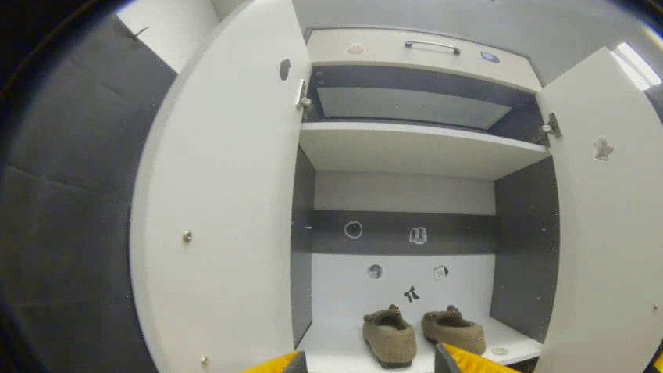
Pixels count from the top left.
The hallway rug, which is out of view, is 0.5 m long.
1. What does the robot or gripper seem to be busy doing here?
Handling a pair of shoes in a cabinet
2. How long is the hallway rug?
0.5 m
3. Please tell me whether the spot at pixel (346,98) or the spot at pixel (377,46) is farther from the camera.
The spot at pixel (346,98).
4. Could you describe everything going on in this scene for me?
A white and dark grey cabinet stands with both doors open, showing a shelf and a drawer front with a metal handle above. A pair of brown shoes sits on the bottom, and small stickers decorate the back panel, doors and drawer. Orange-yellow gripper tips poke in at the lower edge of the wide, curved view.
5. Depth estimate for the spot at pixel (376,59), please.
45.1 centimeters.
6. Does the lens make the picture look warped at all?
Yes, strong fisheye distortion with dark corners
